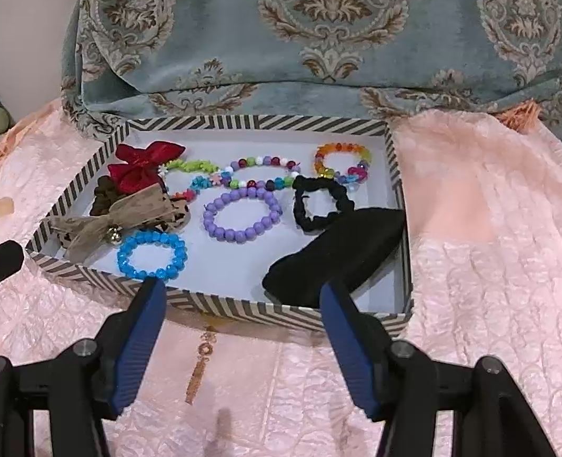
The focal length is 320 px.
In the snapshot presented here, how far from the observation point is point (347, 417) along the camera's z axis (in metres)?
0.173

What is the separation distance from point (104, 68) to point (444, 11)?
51.5cm

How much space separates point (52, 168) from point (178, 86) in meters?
0.225

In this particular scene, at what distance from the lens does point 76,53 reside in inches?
15.91

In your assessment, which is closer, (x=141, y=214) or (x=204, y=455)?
(x=204, y=455)

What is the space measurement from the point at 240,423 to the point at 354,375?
0.131 metres

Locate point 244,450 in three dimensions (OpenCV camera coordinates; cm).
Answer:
(-1.7, 13.4, 16.0)

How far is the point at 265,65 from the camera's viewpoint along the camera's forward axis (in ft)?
1.274

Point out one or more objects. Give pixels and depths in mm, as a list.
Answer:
- gold drop earring [202, 358]: 206 mm

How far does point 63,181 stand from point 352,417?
1.308ft

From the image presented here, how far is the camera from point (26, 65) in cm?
48.7

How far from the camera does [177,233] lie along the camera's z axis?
282 millimetres

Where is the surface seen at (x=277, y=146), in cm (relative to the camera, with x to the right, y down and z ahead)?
(-0.3, -9.3, 35.7)

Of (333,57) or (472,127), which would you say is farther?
(333,57)

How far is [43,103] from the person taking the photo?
1.840 ft

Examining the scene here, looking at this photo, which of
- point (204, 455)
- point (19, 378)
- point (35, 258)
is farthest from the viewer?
point (35, 258)

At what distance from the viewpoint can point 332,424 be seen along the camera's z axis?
17.0cm

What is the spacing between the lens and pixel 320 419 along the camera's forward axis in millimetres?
173
